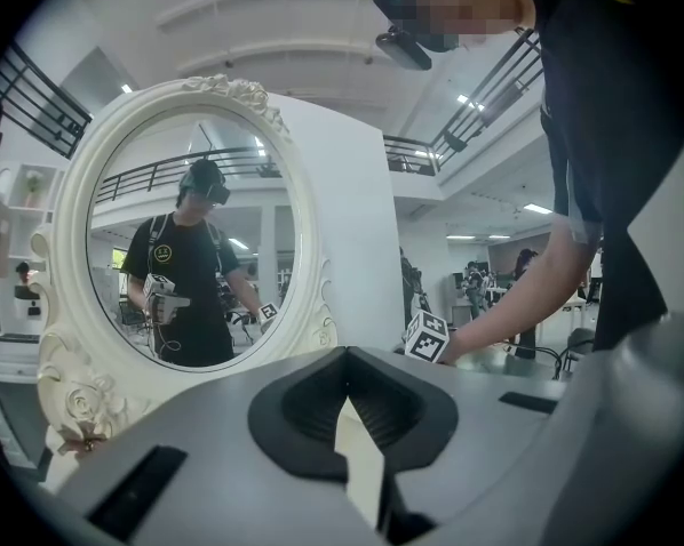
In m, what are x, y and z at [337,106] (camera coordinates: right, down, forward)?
(-0.096, -4.218, 3.307)

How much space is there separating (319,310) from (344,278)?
0.330 metres

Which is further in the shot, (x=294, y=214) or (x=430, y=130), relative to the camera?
(x=430, y=130)

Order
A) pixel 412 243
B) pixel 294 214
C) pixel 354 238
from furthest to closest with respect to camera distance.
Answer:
pixel 412 243 → pixel 354 238 → pixel 294 214

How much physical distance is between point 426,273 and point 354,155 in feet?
11.214

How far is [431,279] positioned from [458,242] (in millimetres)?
1328

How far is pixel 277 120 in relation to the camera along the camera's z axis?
360 millimetres

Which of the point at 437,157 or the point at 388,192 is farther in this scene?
the point at 437,157

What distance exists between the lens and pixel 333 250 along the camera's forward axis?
2.575 ft

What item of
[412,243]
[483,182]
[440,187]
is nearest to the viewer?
[483,182]

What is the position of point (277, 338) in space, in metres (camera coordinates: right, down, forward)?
(-0.147, 0.151, 0.369)

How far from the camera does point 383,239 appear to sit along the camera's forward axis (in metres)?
0.852

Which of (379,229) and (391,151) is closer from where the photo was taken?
(379,229)

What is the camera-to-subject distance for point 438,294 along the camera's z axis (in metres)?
3.683

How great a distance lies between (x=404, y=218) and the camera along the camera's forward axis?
358.3cm

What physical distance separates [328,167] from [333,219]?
0.964 ft

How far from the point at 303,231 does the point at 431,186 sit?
118.10 inches

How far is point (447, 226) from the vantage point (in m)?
3.830

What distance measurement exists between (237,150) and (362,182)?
0.641 meters

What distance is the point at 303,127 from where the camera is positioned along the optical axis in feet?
2.571

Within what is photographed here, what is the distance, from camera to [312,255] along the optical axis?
0.477 meters

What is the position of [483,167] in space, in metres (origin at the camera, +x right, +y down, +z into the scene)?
(1.904, -1.401, 1.696)

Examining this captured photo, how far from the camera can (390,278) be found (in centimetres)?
85.1
